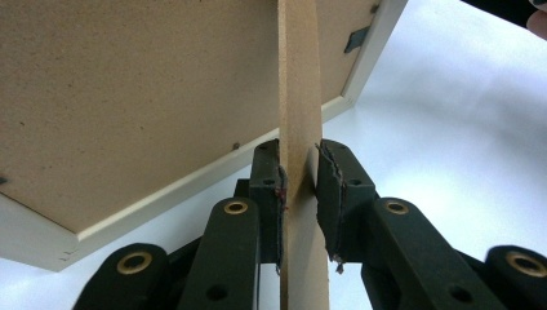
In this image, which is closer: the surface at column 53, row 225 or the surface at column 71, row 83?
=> surface at column 71, row 83
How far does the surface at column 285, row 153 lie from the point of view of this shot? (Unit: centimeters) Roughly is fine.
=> 8
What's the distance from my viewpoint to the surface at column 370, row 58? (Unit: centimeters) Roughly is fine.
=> 22
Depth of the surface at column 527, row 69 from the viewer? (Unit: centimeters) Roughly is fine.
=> 31
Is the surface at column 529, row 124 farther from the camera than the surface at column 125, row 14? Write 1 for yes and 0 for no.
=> 1
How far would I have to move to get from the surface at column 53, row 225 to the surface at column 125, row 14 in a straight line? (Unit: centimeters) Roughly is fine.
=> 11
